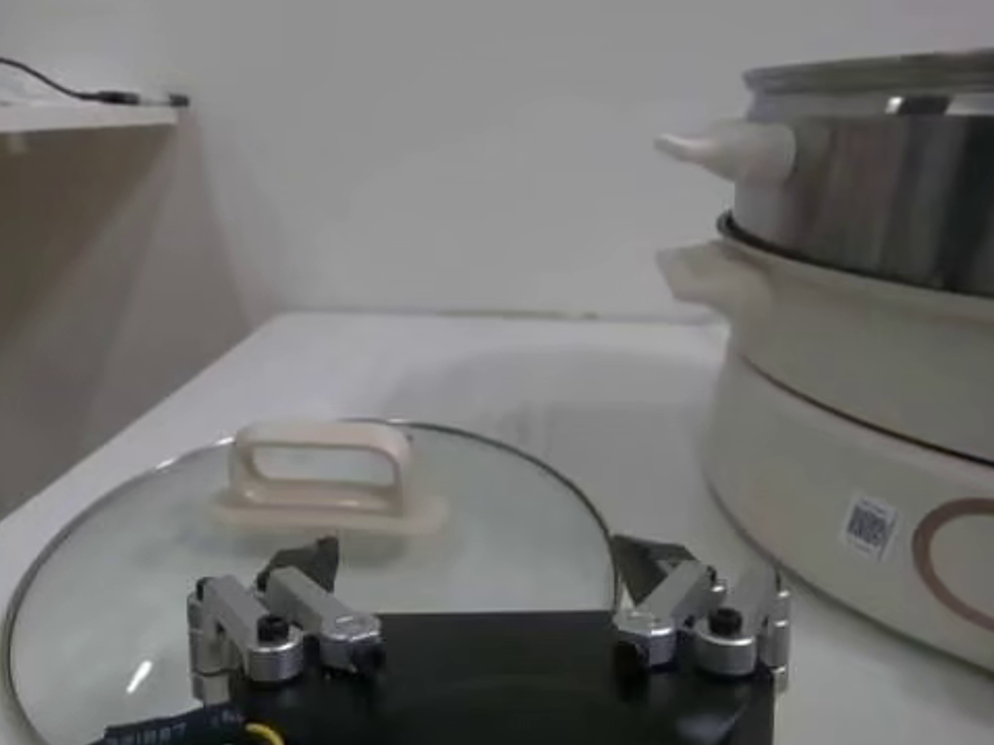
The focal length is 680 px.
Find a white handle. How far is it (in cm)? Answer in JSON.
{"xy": [737, 150], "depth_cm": 28.5}
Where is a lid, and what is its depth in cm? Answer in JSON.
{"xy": [470, 532], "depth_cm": 35.8}
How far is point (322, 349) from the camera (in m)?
0.63
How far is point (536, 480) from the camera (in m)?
0.40
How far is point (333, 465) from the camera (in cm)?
35.9
